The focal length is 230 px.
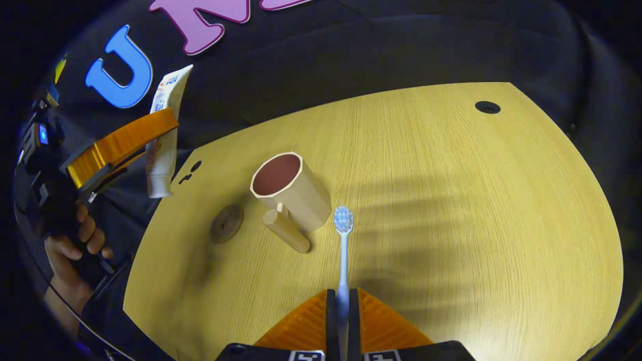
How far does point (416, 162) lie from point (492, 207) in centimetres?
14.3

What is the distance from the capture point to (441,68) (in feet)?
1.32

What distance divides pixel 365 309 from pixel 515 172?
31.1cm

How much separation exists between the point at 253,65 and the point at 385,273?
0.54m

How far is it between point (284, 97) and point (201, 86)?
237 mm

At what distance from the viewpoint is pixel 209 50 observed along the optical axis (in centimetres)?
37.8

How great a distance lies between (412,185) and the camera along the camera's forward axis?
0.991ft

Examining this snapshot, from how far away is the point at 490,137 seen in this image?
11.57 inches

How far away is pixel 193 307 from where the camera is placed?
11.99 inches

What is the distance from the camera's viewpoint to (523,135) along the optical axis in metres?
0.26

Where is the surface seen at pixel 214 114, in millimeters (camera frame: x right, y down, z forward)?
(-329, -234, 598)

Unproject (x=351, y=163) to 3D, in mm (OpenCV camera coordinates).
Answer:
(53, -35, 386)

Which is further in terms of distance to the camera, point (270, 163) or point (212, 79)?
point (212, 79)

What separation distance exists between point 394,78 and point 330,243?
1.461 feet

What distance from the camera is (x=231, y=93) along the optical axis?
52.5cm

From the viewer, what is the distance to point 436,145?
333mm

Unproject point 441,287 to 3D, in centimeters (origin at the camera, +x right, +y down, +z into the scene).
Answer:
(13.3, 13.2, 19.2)

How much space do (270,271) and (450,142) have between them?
37.5 centimetres

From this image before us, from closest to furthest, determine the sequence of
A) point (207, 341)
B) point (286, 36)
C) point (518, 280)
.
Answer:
point (518, 280) < point (207, 341) < point (286, 36)

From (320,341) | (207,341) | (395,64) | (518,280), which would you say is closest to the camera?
(320,341)

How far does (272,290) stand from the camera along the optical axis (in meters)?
0.28

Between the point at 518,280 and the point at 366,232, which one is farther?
the point at 366,232

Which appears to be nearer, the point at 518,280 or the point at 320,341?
the point at 320,341
